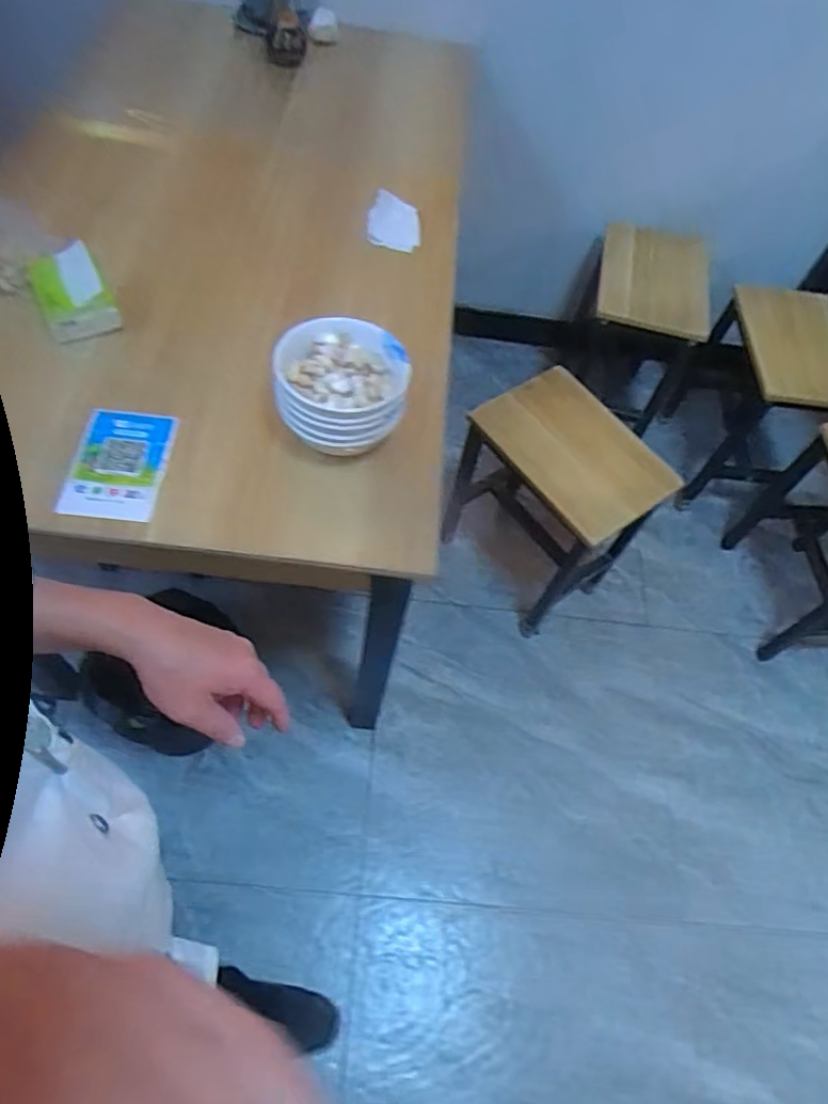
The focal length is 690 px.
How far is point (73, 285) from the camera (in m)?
0.83
